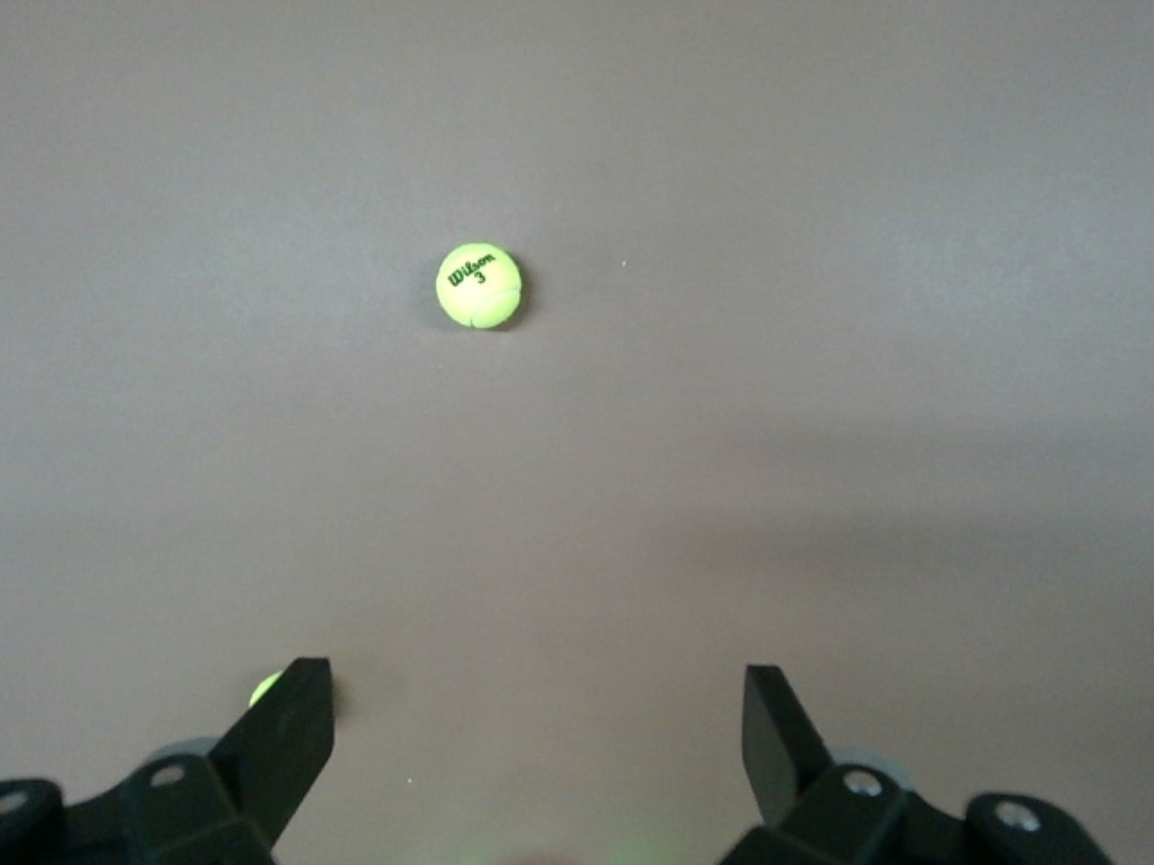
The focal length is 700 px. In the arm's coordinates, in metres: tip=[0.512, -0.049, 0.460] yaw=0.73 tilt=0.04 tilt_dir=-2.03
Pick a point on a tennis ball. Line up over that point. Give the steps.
Tennis ball: pixel (478, 278)
Where the gripper would land: (589, 456)
Error right in the image ≈ -0.082 m
Error up in the image ≈ 0.151 m
Image right, in the arm's axes = (cos(yaw), sin(yaw)) = (cos(0.73), sin(0.73)) = (0.745, 0.667)
Image up, in the arm's axes = (-sin(yaw), cos(yaw)) = (-0.667, 0.745)
Move = error right × image right + error up × image up = -0.082 × (0.745, 0.667) + 0.151 × (-0.667, 0.745) = (-0.162, 0.058) m
Goal = tip + move = (0.512, -0.049) + (-0.162, 0.058) = (0.350, 0.009) m
Distance to move = √((-0.162)² + 0.058²) = 0.172 m
Lined up already (within 0.02 m)? 0.172 ≥ 0.02, so no
